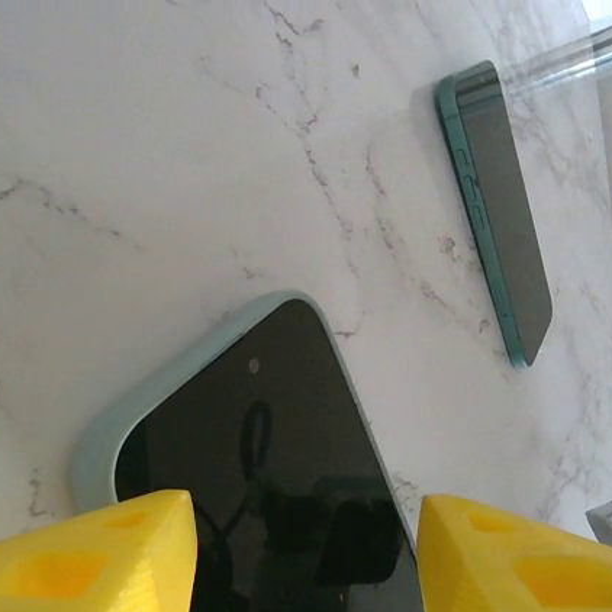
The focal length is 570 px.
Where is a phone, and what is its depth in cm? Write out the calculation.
Pixel: (470, 100)
Edge pixels: (463, 73), (534, 359)
Size in the image = √((534 − 463)² + (359 − 73)²) = 295 px
Real size ≈ 14.4 cm
Depth = focal length × real size / size in the image = 570 × 14.4 / 295 = 27.8 cm
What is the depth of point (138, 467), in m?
0.100
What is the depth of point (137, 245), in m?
0.116
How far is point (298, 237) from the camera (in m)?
0.159
